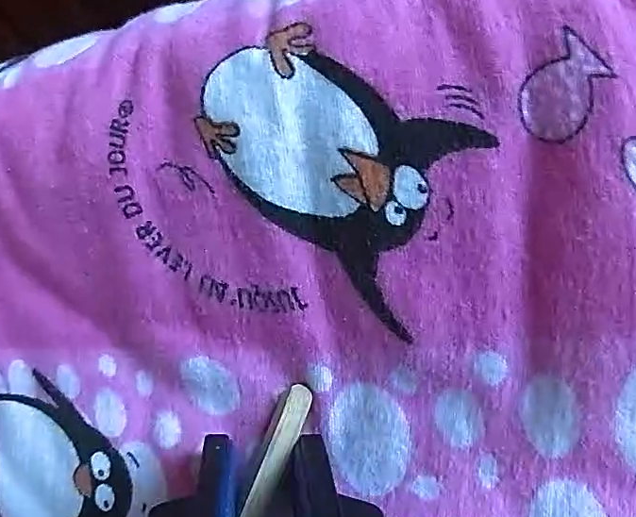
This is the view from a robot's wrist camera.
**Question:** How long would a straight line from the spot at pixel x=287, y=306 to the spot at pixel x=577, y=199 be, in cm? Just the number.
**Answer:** 6.0

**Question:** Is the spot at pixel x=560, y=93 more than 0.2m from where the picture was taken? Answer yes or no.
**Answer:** No

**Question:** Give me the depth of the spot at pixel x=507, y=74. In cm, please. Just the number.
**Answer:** 9.7

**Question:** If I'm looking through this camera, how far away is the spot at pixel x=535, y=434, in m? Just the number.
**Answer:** 0.104

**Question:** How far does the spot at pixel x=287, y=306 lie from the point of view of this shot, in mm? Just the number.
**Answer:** 117

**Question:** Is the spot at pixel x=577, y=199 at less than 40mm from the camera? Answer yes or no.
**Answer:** No

